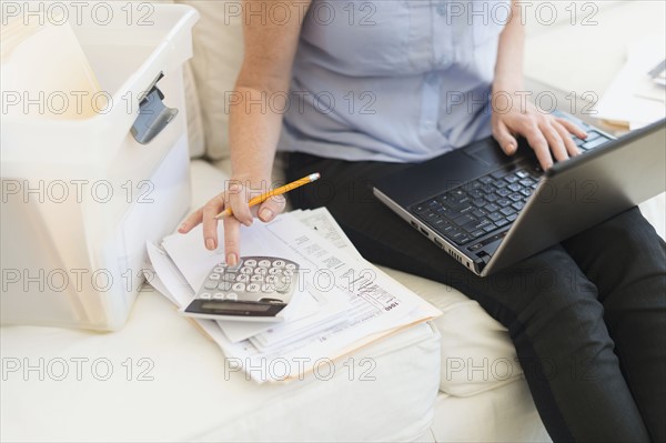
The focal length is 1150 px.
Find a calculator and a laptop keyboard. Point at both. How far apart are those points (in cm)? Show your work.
Calculator: at (245, 290), depth ≈ 130.1 cm
Laptop keyboard: at (486, 200), depth ≈ 147.0 cm
Gap across the image ≈ 31.4 cm
Depth gap = 147.0 − 130.1 = 16.9 cm
Straight-line distance = √(gap across the image² + depth gap²) = √(31.4² + 16.9²) = 35.7 cm
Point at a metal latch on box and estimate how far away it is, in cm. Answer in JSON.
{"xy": [152, 113], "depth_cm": 130.8}
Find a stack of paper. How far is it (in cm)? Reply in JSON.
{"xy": [314, 311], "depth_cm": 129.3}
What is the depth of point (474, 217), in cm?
143.8
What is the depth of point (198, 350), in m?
1.288
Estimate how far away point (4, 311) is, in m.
1.320
